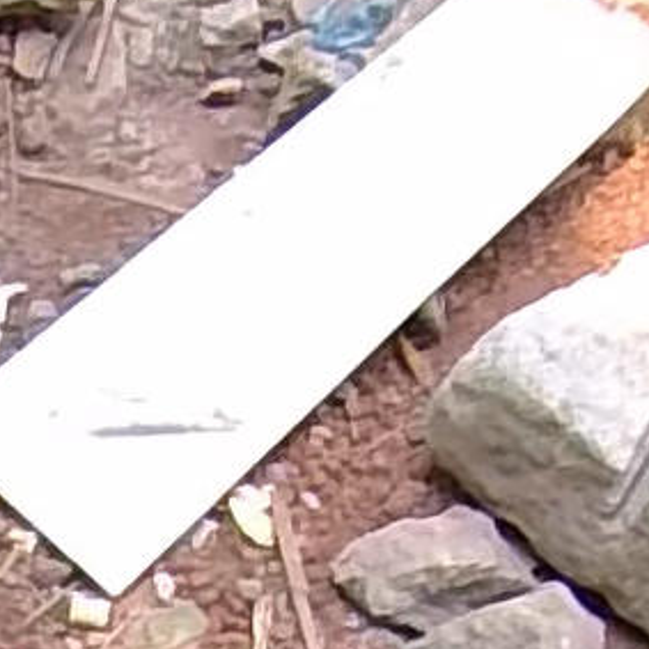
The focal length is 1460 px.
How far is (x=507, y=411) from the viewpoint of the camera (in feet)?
1.765

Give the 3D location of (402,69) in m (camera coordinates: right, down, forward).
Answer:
(0.034, -0.114, 0.675)

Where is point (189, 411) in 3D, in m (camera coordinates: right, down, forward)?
(-0.053, 0.034, 0.571)

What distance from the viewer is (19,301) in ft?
2.013

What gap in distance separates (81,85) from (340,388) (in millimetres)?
215

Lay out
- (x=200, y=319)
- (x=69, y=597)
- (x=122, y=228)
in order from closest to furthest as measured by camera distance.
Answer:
1. (x=69, y=597)
2. (x=200, y=319)
3. (x=122, y=228)

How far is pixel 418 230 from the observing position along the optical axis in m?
0.627

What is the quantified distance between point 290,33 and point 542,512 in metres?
0.299

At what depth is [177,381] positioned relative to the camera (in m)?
0.574

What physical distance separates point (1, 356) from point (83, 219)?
9.7 centimetres

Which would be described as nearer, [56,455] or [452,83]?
[56,455]

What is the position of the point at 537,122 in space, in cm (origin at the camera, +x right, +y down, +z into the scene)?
(9.4, -8.9, 67.0)

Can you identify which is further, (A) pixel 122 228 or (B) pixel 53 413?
(A) pixel 122 228

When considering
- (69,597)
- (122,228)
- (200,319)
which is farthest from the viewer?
(122,228)

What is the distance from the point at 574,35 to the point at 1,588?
1.242 feet

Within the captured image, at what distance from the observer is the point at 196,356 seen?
0.579 meters

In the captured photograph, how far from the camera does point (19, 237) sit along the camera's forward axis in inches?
25.39

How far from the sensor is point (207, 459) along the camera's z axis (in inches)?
22.34

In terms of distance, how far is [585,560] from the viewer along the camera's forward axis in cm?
54.8

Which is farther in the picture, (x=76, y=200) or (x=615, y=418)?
(x=76, y=200)

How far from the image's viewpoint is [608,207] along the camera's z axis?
70.4 cm

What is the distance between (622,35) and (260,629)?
14.18 inches

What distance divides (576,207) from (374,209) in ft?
0.404
